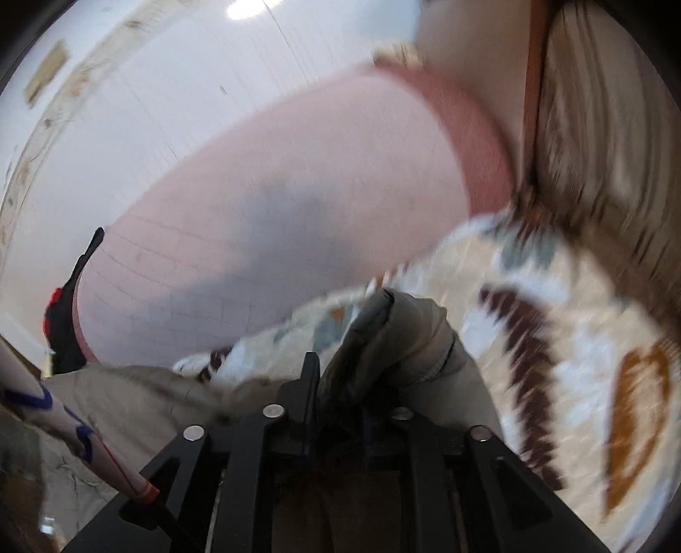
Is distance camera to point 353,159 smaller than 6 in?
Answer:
No.
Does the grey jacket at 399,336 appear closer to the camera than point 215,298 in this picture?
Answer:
Yes.
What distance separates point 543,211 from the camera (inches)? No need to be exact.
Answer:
10 in.
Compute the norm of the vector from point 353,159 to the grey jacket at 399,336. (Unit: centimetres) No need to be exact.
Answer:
22 cm.
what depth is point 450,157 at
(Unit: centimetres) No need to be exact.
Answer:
24 cm.
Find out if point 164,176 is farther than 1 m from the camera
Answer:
No.
